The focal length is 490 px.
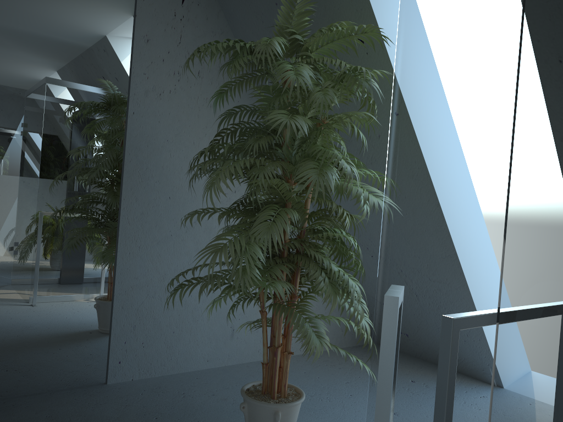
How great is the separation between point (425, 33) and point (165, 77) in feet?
8.55

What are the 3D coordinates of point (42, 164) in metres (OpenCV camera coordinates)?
(-1.23, -0.24, 2.50)

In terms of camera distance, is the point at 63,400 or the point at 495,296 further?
the point at 63,400

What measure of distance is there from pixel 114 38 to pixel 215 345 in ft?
6.41

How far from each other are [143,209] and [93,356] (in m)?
0.86

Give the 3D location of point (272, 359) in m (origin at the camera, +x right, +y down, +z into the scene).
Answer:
(-0.04, 0.65, 2.13)

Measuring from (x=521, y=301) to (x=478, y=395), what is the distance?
0.10 m

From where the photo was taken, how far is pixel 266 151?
200 centimetres

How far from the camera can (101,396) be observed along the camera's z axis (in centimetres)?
258

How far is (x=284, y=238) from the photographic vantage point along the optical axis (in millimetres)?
2063

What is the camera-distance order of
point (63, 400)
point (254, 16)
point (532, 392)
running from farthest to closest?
point (254, 16)
point (63, 400)
point (532, 392)

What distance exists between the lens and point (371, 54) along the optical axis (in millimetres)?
2441

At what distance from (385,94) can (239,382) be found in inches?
73.6

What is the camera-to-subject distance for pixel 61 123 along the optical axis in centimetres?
255

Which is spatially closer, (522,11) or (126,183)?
(522,11)

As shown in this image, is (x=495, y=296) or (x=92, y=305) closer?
(x=495, y=296)

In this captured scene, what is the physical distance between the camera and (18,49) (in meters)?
2.41

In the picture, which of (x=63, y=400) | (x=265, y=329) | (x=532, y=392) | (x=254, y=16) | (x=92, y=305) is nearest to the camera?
(x=532, y=392)

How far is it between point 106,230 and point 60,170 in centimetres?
41

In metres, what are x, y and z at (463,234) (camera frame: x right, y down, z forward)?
(0.17, 0.02, 0.46)

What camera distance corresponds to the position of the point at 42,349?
2550mm

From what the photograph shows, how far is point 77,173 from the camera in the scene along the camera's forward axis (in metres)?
2.61

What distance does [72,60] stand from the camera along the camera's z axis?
2.56 meters
